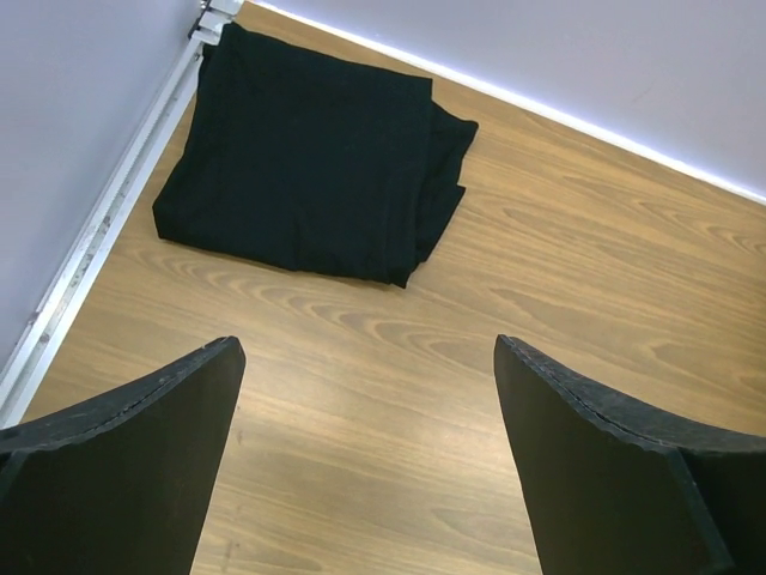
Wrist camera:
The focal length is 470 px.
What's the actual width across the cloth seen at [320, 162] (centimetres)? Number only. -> 26.5
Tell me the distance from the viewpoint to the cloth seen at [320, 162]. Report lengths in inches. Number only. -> 18.0
